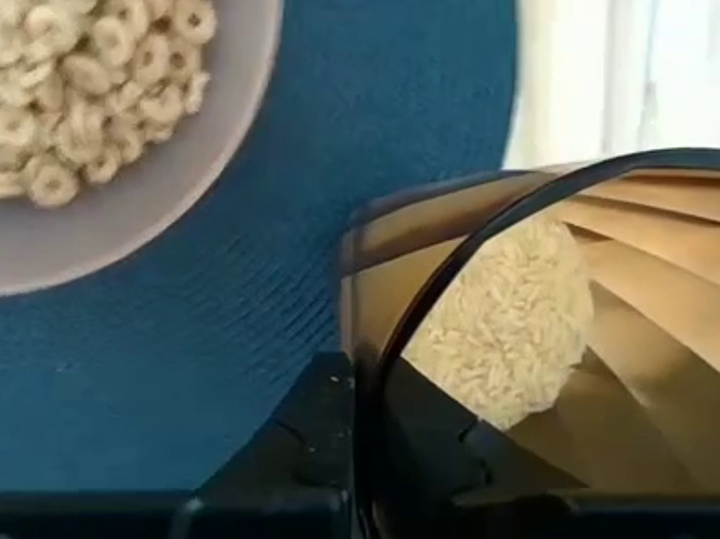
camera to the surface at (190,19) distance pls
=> 0.196 meters.
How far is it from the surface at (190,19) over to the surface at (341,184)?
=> 0.085 meters.
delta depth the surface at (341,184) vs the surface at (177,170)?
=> 0.053 meters.
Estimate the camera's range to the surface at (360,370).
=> 0.094 meters.
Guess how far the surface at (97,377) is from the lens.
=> 0.226 meters.
